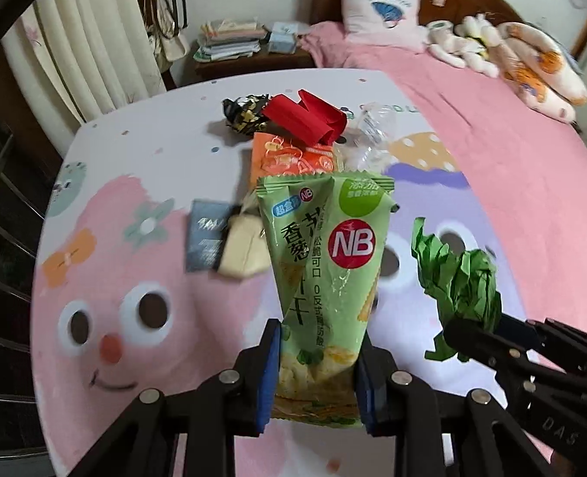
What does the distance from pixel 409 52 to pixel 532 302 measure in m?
1.041

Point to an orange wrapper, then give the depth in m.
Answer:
[294,162], 0.296 m

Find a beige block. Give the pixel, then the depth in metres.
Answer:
[242, 249], 0.247 metres

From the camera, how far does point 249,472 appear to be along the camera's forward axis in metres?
0.172

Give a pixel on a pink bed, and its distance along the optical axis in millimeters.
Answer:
(506, 140), 633 millimeters

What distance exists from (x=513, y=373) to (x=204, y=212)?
0.935 ft

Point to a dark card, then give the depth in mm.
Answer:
(206,236), 264 mm

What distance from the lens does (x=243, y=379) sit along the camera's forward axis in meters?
0.074

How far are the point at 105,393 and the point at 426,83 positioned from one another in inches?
42.58

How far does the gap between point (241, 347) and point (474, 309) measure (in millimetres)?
196

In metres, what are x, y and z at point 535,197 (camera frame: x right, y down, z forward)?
(0.694, -0.139, 0.526)

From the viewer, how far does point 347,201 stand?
0.091m

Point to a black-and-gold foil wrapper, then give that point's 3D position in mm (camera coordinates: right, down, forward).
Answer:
[242, 108], at (-65, -164, 305)

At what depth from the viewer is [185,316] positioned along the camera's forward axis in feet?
0.790

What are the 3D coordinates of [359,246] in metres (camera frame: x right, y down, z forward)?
(0.023, 0.003, 0.089)

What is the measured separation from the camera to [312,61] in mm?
868

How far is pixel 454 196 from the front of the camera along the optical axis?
31.9cm

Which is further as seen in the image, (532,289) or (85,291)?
(532,289)

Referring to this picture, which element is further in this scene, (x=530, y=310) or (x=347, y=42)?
(x=347, y=42)

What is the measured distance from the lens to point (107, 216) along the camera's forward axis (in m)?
0.294

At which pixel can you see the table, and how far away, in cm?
[95,349], 21.7 cm

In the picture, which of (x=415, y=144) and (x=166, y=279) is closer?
(x=166, y=279)

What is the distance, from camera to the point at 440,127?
595 millimetres
